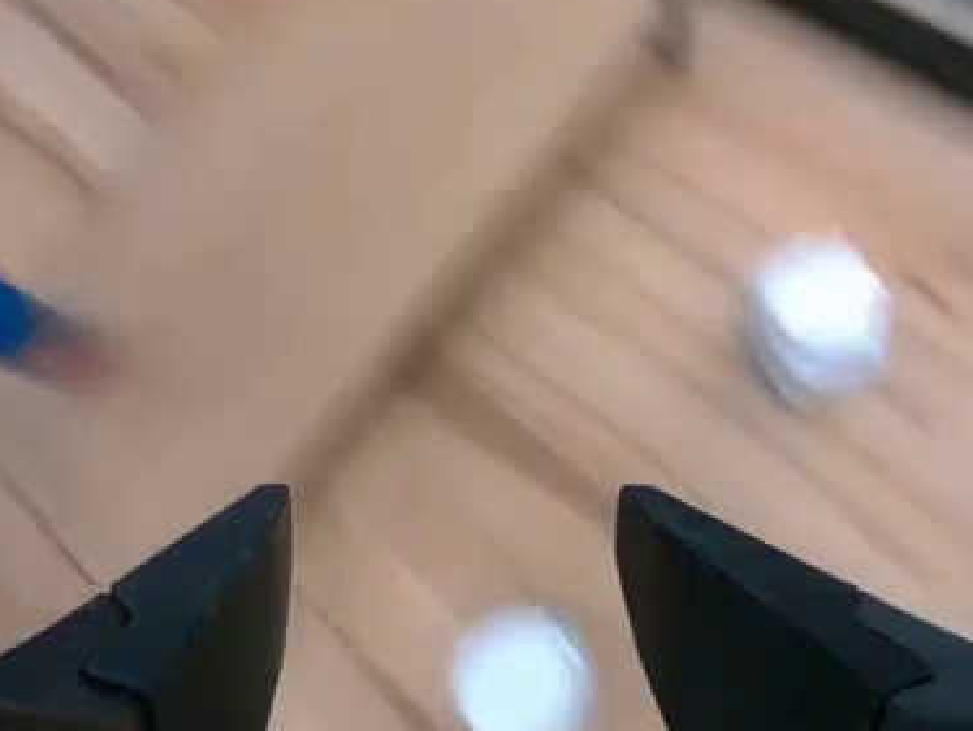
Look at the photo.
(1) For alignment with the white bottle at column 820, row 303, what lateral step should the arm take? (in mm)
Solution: Right 156mm
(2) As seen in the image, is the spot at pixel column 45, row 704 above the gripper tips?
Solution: No
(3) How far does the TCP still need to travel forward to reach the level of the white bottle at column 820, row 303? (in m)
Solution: Approx. 0.215m
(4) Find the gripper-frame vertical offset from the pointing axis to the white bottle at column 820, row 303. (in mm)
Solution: Down 32mm
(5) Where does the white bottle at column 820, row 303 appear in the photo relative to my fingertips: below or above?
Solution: Above
